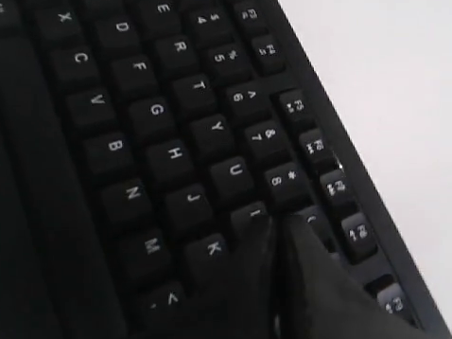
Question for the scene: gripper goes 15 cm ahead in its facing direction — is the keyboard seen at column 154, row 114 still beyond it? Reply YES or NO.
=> NO
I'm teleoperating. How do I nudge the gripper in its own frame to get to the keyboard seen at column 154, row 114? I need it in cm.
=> 4.6 left, then 2.2 up, then 7.0 forward
